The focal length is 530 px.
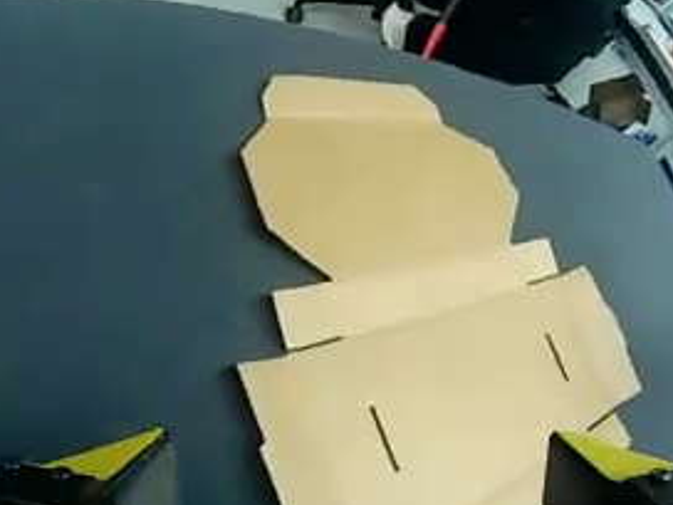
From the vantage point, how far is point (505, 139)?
1.764ft

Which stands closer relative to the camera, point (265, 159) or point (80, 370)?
point (80, 370)

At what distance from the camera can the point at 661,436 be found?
0.447 meters

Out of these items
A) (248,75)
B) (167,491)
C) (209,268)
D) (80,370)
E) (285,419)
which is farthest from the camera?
(248,75)

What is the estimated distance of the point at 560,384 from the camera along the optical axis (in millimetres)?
404

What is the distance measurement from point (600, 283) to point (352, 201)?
0.298 metres

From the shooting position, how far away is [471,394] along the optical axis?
0.357 meters

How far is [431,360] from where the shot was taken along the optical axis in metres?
0.356

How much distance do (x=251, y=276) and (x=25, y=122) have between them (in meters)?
0.186

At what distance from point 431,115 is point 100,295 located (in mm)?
351

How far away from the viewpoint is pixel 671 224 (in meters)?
0.679

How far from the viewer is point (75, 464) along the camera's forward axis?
8.4 centimetres

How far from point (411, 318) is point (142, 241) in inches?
7.49

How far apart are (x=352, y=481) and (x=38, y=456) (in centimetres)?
17.8

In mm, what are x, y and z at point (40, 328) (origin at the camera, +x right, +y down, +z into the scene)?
(-160, 40, 248)

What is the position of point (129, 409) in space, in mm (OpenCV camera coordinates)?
(-110, 83, 252)

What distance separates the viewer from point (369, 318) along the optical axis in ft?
1.141

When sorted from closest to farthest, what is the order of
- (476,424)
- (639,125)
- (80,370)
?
(80,370), (476,424), (639,125)

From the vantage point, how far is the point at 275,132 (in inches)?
15.26

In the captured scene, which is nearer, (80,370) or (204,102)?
(80,370)

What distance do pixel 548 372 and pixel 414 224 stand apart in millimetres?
169

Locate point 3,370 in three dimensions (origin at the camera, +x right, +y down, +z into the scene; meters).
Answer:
(-0.175, 0.060, 0.228)

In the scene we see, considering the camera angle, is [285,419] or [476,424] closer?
[285,419]
